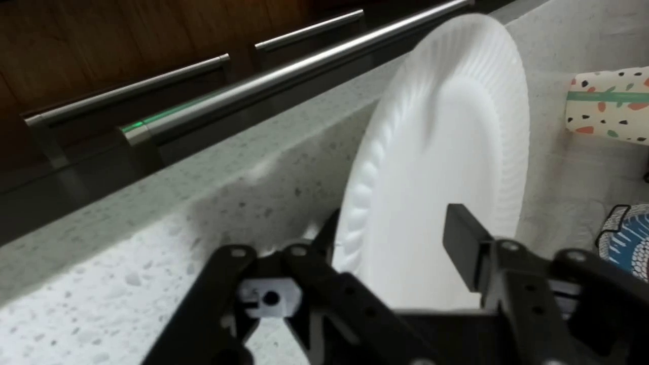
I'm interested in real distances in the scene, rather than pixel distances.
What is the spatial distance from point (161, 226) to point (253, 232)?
33mm

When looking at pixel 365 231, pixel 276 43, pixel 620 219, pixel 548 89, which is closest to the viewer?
pixel 365 231

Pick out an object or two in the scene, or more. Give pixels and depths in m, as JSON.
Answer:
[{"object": "plate", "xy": [436, 173], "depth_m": 0.209}]

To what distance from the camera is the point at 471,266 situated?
15.1cm

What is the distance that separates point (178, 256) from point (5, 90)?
29.97 inches

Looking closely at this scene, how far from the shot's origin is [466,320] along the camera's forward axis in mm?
93

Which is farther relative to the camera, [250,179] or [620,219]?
[620,219]

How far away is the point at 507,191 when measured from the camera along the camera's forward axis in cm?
27.6

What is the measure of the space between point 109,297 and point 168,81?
0.875ft

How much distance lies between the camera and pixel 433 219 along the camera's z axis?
8.62 inches

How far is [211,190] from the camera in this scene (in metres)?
0.120

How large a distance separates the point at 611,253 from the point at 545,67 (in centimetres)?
50.4

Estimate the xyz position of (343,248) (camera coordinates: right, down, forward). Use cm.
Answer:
(0.6, 2.5, 14.4)

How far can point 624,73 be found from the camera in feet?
1.123

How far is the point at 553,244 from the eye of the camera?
0.459 meters

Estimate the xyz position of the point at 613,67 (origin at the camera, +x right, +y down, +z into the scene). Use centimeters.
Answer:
(38.0, -15.5, 49.3)

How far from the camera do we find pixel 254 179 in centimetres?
12.9

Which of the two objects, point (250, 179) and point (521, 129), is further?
point (521, 129)
